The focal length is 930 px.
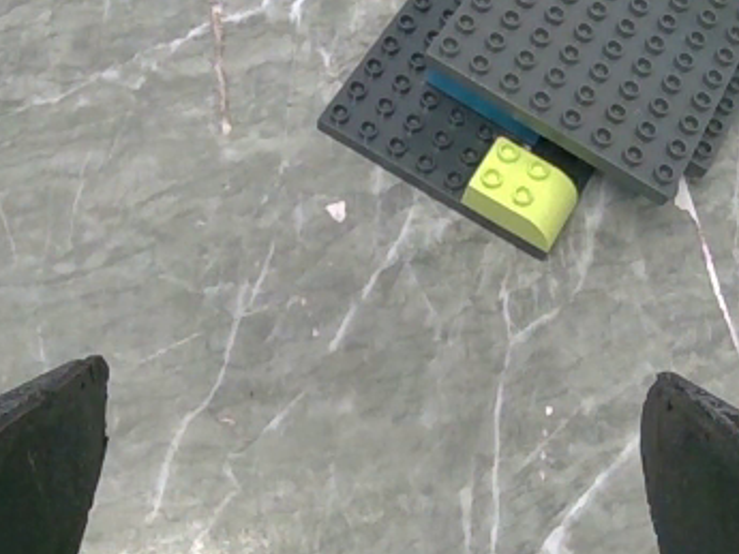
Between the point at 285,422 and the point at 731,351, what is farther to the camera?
the point at 731,351

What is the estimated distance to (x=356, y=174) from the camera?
0.452 m

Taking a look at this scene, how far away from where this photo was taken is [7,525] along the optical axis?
11.5cm

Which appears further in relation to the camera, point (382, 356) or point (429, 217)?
point (429, 217)

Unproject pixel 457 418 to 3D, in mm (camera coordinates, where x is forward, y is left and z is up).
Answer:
(414, -40, -63)

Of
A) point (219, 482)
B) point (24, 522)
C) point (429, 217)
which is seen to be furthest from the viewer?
point (429, 217)

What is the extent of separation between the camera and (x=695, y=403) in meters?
0.123

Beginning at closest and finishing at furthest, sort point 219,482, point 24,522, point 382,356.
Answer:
point 24,522 < point 219,482 < point 382,356

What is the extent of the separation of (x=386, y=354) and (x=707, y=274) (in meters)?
0.167

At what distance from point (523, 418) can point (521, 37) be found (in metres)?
0.176

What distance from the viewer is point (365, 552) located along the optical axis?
389 mm

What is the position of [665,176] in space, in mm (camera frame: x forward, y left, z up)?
(406, -132, 45)

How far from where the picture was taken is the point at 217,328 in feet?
1.369

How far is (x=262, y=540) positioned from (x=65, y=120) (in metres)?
0.218

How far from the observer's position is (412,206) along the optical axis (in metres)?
0.449

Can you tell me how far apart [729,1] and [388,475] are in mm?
314

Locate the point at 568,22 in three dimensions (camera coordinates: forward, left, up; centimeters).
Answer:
(43.6, -9.5, 12.1)

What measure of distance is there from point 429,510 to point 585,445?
7.8 cm

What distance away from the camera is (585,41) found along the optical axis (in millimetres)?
433

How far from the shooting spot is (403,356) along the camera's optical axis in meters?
0.421

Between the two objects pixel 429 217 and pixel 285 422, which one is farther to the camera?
pixel 429 217

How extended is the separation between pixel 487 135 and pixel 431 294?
3.39 inches

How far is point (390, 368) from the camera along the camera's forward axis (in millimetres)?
419
